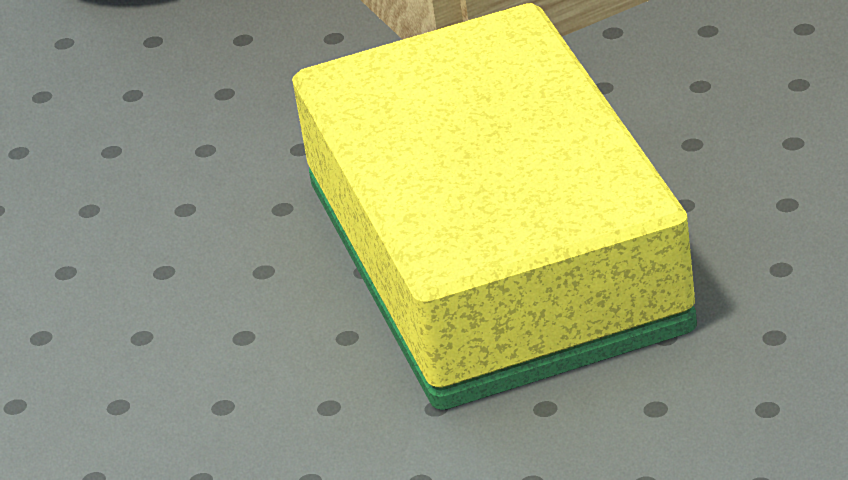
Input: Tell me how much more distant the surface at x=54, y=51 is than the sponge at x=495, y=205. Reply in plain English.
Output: The gap is 14.2 centimetres.
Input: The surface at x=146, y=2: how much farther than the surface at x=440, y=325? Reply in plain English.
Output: Estimated 17.3 centimetres.
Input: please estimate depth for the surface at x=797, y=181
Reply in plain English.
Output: About 79.2 centimetres from the camera.
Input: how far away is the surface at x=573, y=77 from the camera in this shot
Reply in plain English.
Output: 77.8 centimetres from the camera.
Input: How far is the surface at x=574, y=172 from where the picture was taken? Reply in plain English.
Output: It's about 74.6 centimetres away.
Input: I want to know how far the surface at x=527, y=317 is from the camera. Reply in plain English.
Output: Estimated at 73.0 centimetres.
